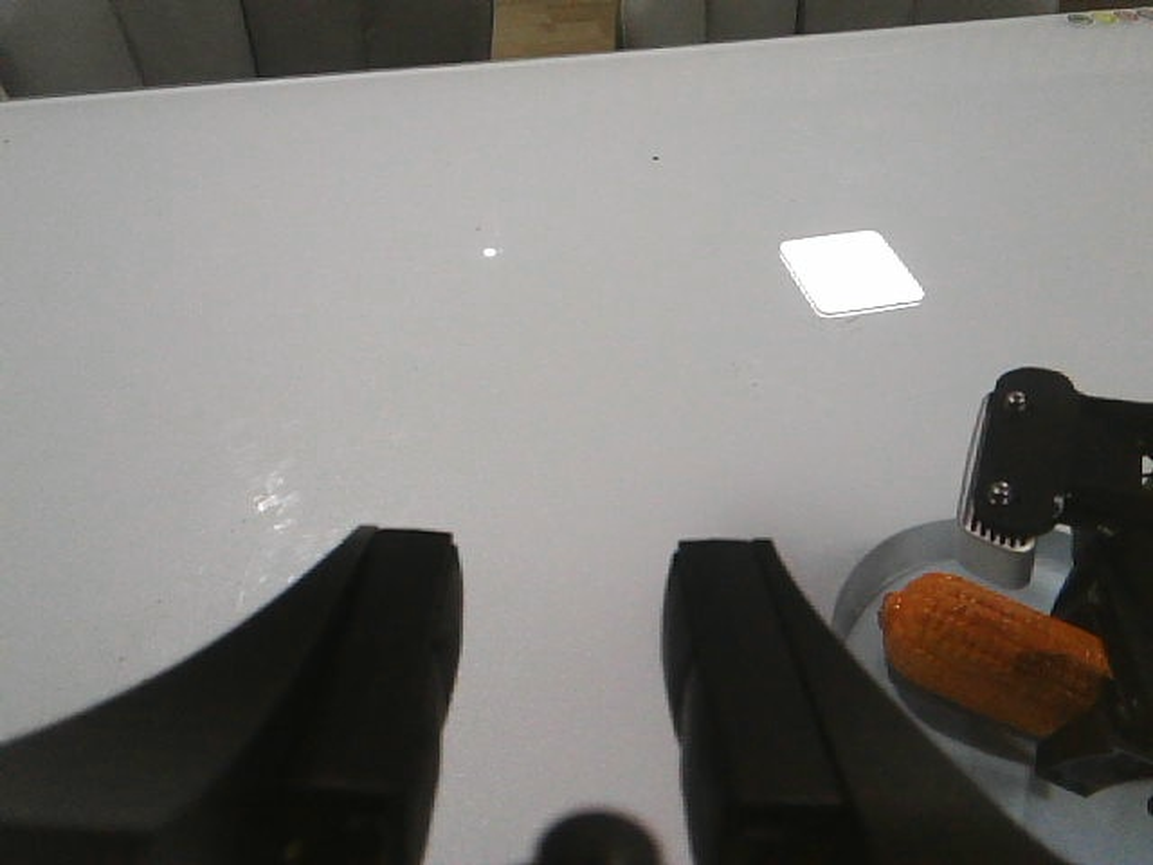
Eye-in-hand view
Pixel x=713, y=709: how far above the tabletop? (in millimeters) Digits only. 282
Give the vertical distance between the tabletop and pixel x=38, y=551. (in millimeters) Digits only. 0
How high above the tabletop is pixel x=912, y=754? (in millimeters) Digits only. 287
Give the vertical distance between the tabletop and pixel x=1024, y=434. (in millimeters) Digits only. 151
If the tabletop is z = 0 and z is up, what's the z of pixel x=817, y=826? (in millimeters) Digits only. 287
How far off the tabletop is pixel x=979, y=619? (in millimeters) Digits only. 40
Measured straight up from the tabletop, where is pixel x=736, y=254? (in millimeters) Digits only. 0
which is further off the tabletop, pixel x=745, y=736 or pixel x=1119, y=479 pixel x=745, y=736
